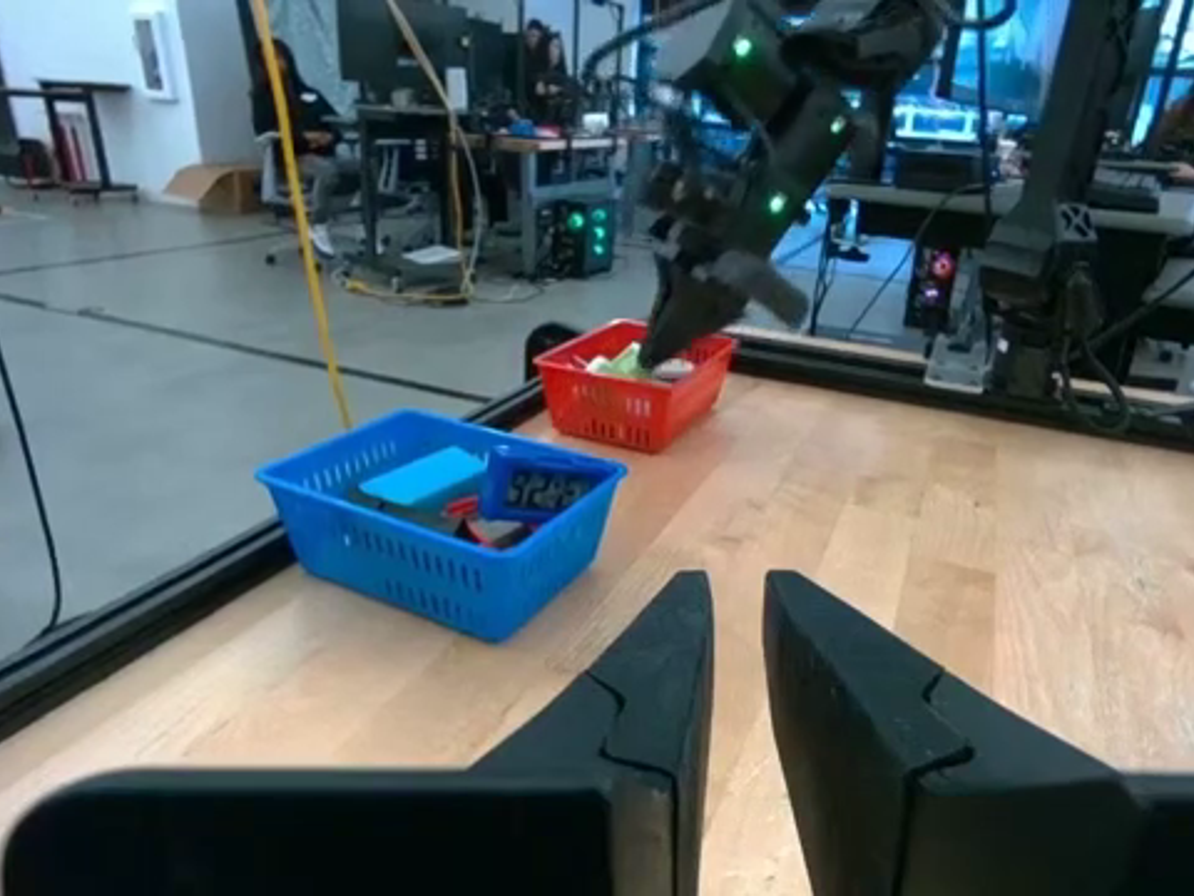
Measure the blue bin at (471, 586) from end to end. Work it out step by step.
True span ≈ 16.9 cm
Endpoints: (260, 472), (591, 562)
Span in the image = √((591 - 260)² + (562 - 472)²) = 343 px
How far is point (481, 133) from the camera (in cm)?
407.4
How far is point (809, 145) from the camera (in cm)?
49.7
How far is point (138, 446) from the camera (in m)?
2.429
